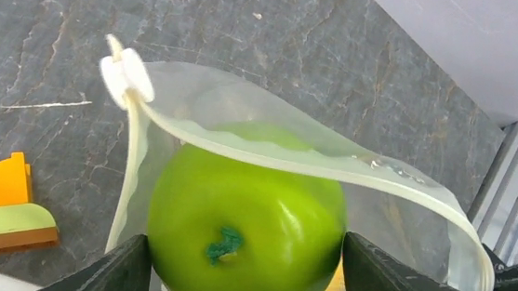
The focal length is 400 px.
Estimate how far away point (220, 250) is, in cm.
12.5
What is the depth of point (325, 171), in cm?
11.2
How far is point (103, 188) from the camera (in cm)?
33.1
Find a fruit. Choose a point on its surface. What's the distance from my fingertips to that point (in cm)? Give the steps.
Where the fingertips would meet: pixel (245, 243), depth ≈ 14.9 cm
Fruit: pixel (245, 227), depth ≈ 12.3 cm
Forward = object depth - fingertip depth = 12.3 - 14.9 = -2.6 cm
Right of the fingertips ≈ 0.0 cm
Down from the fingertips ≈ -0.8 cm
Total distance = √(forward² + right² + down²) = √((-2.6)² + 0.0² + (-0.8)²) = 2.7 cm
